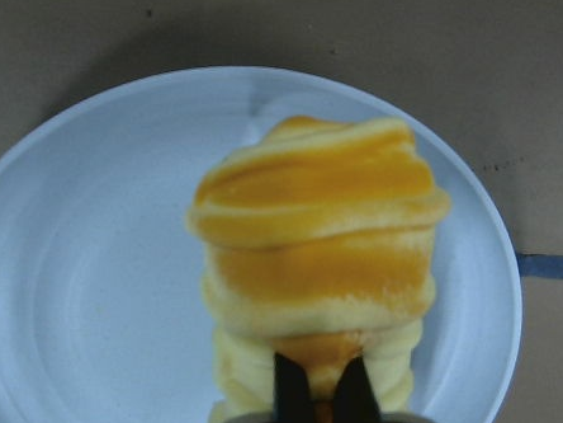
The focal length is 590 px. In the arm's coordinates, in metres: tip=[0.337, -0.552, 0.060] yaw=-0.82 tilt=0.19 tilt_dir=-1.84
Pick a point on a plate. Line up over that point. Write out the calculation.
Plate: pixel (67, 322)
Where the gripper would land: (288, 282)
Offset right in the picture ≈ -0.081 m
Offset up in the picture ≈ -0.008 m
Picture right, in the arm's axes = (cos(yaw), sin(yaw)) = (cos(-0.82), sin(-0.82)) = (0.682, -0.731)
Picture up, in the arm's axes = (-sin(yaw), cos(yaw)) = (0.731, 0.682)
Move = offset right × picture right + offset up × picture up = -0.081 × (0.682, -0.731) + (-0.008) × (0.731, 0.682) = (-0.061, 0.054) m
Goal = tip + move = (0.337, -0.552) + (-0.061, 0.054) = (0.276, -0.498) m
Distance to move = √((-0.061)² + 0.054²) = 0.081 m
Already lined up (within 0.02 m)? 0.081 ≥ 0.02, so no
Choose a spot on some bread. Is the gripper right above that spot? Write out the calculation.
Bread: pixel (316, 219)
Where the gripper would land: (288, 282)
Offset right in the picture ≈ -0.003 m
Offset up in the picture ≈ 0.053 m
Picture right, in the arm's axes = (cos(yaw), sin(yaw)) = (cos(-0.82), sin(-0.82)) = (0.682, -0.731)
Picture up, in the arm's axes = (-sin(yaw), cos(yaw)) = (0.731, 0.682)
Move = offset right × picture right + offset up × picture up = -0.003 × (0.682, -0.731) + 0.053 × (0.731, 0.682) = (0.037, 0.038) m
Goal = tip + move = (0.337, -0.552) + (0.037, 0.038) = (0.374, -0.514) m
Distance to move = √(0.037² + 0.038²) = 0.053 m
Lined up (within 0.02 m)? 0.053 ≥ 0.02, so no
